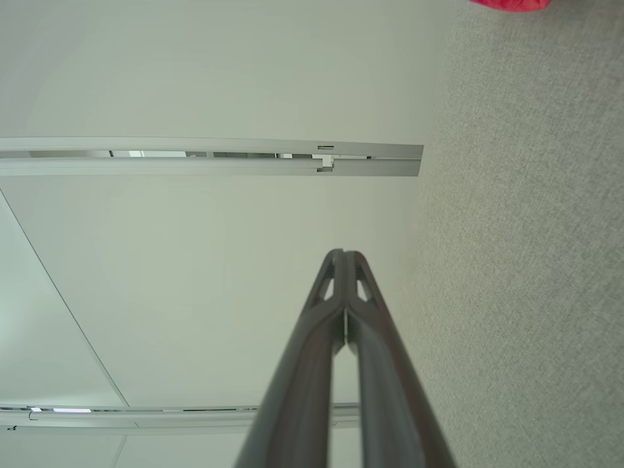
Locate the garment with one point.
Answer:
[510,4]

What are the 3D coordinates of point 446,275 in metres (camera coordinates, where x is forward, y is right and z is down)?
(0.296, 0.128, 0.040)

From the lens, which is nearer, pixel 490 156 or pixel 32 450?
pixel 490 156

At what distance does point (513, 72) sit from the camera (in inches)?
7.56

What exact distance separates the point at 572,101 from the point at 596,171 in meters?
0.039

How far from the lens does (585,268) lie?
5.54 inches

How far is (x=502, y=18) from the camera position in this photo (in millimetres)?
204

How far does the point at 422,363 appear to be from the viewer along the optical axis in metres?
0.363

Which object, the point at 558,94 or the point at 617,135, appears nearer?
the point at 617,135

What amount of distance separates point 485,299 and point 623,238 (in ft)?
0.378

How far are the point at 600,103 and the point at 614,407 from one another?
135 mm

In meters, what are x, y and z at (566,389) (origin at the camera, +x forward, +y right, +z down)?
(0.153, 0.132, 0.081)

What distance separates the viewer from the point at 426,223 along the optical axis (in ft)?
1.162

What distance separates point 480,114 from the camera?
0.761ft

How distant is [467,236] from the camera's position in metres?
0.254

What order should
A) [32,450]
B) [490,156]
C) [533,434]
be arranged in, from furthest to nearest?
[32,450], [490,156], [533,434]

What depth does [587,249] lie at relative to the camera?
0.139 meters

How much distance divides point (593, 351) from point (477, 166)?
0.479 feet
